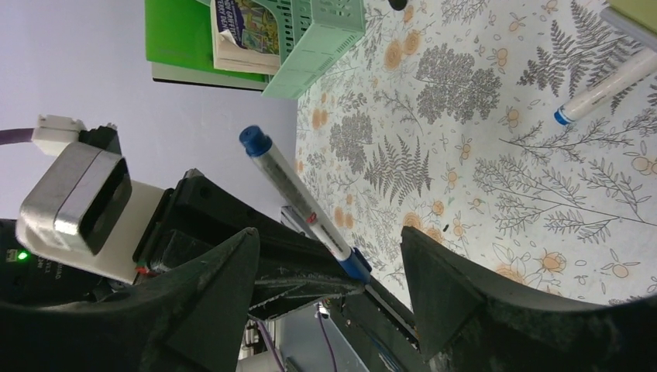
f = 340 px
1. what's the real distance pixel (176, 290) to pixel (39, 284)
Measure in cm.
17.8
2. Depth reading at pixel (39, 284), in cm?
19.1
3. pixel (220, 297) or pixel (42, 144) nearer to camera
pixel (220, 297)
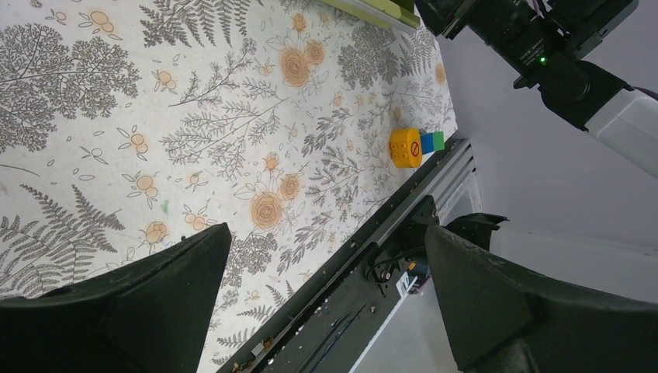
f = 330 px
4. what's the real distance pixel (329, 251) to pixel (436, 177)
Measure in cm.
30.5
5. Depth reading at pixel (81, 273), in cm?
25.4
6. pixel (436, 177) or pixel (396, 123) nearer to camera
pixel (396, 123)
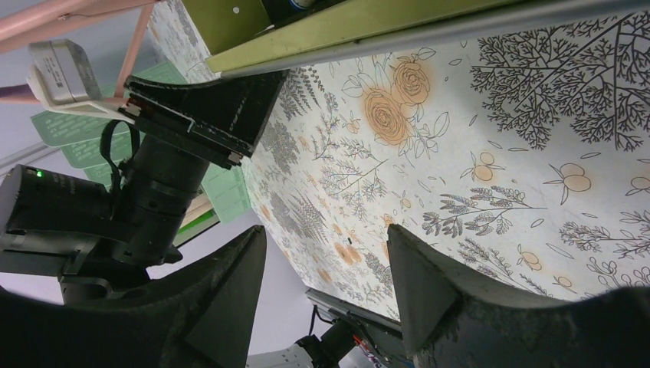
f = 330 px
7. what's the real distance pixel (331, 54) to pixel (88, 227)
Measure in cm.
21.9
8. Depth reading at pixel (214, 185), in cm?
70.1
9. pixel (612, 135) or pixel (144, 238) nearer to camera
pixel (612, 135)
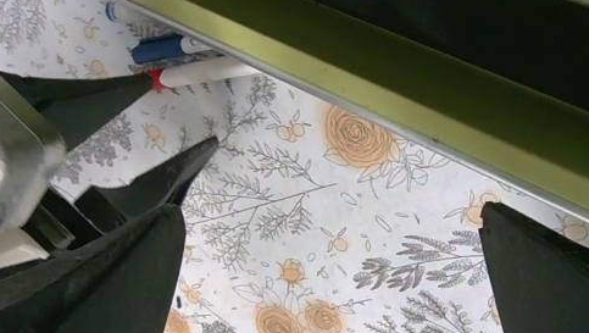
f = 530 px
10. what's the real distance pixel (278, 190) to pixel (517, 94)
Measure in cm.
16.4
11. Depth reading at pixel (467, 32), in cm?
22.6
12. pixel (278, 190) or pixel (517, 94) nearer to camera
pixel (517, 94)
